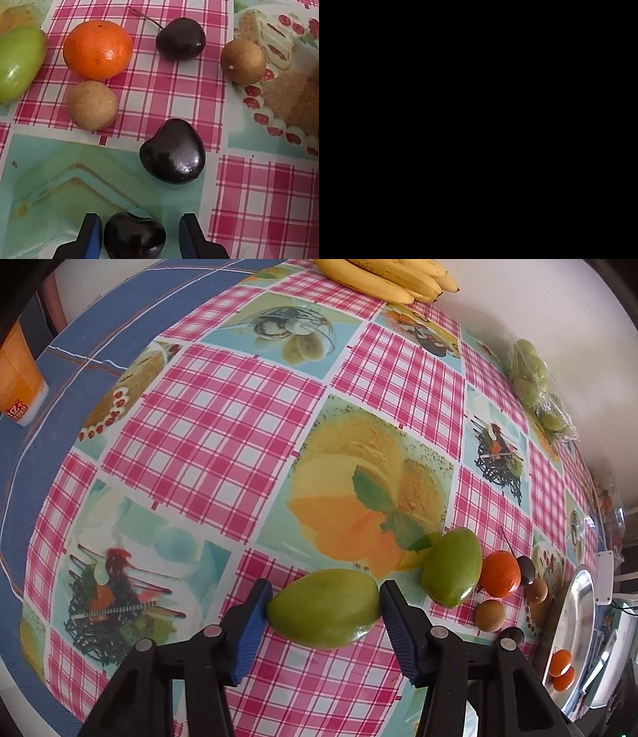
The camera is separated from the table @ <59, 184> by 13.5cm.
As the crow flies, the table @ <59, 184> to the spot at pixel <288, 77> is 14.6cm.
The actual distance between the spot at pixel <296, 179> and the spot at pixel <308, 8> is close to 13.1cm.
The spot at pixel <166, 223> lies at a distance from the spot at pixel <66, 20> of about 14.9cm.
